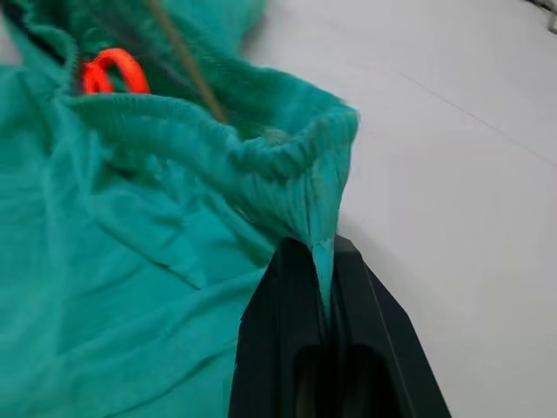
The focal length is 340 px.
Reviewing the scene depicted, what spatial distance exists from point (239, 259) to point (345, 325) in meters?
0.066

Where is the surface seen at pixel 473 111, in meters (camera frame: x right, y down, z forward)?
(0.160, -0.078, 0.273)

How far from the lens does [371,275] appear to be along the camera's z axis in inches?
2.69

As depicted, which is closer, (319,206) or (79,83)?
(319,206)

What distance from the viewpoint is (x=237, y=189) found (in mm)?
101

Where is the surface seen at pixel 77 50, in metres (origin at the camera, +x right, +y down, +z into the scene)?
(-0.110, -0.089, 0.188)

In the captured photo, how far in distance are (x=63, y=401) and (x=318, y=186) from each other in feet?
0.379

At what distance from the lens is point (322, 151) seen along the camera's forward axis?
0.072 meters

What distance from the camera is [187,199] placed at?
0.444ft

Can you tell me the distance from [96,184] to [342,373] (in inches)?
5.38

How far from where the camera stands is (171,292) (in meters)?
0.130

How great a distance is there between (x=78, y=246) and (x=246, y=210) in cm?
8.4

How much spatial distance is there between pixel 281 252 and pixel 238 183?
0.032 m

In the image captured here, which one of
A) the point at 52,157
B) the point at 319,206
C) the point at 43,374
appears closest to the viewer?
the point at 319,206

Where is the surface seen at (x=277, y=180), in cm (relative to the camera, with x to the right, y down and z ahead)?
(0.1, -0.6, 7.9)

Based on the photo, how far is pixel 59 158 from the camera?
0.164 meters

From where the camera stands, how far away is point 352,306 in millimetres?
63

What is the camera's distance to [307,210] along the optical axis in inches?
2.83

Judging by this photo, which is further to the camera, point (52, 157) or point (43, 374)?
point (52, 157)

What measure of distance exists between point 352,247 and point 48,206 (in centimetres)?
14.4

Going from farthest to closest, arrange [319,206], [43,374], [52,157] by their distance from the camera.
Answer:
1. [52,157]
2. [43,374]
3. [319,206]

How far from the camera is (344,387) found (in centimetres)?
6.2

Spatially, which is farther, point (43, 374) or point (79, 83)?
point (79, 83)
